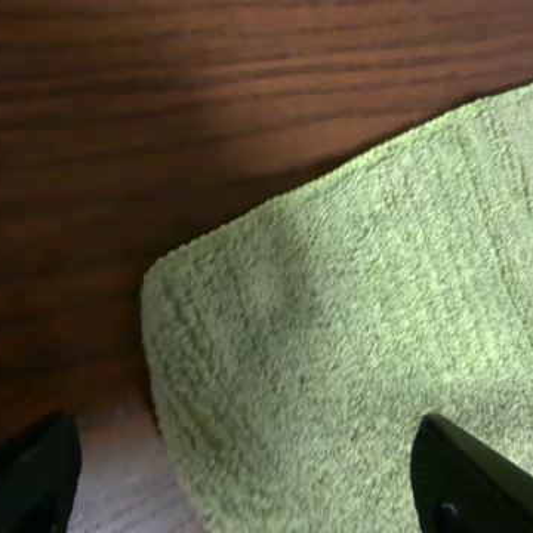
Exercise: find the lateral displacement from the fingertips to the green cloth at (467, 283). [centimeters]

7.7 cm right.

Would the hand remain short of the green cloth following a 10 cm forward move along its axis?

No.

